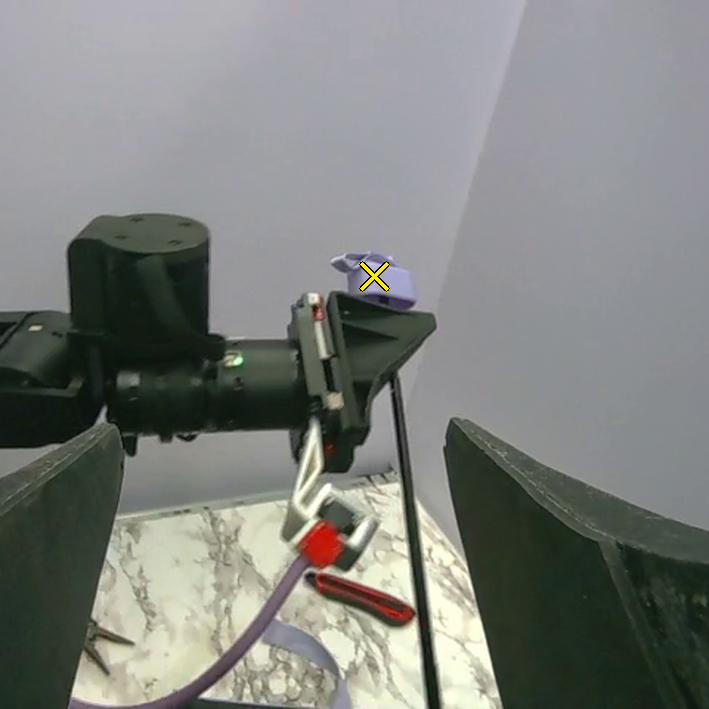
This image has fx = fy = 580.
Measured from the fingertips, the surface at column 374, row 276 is 10.0 inches away.
